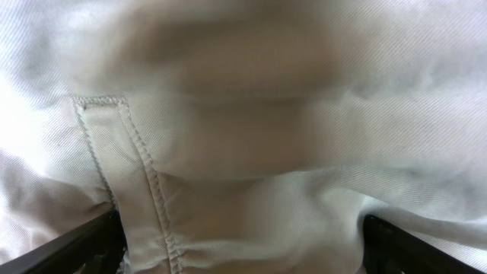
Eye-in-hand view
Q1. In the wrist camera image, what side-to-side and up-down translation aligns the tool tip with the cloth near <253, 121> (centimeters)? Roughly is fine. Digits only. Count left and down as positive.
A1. +0, -4

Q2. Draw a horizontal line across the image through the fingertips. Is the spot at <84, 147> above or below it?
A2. above

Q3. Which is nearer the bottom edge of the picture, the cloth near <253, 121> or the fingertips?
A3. the fingertips

